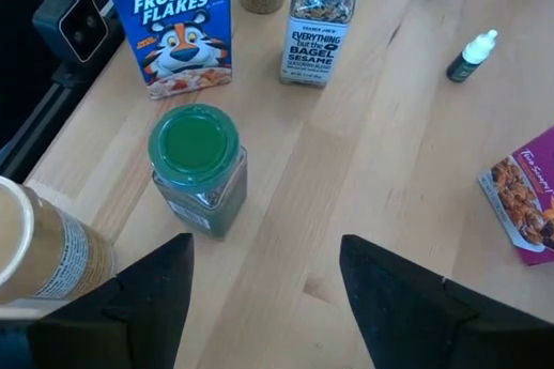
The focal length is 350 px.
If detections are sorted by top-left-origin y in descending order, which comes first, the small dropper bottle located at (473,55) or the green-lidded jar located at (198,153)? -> the green-lidded jar
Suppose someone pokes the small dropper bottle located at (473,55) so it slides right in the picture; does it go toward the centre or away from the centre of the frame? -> away from the centre
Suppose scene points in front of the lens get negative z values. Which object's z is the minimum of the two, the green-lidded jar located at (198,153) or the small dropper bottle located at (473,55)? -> the small dropper bottle
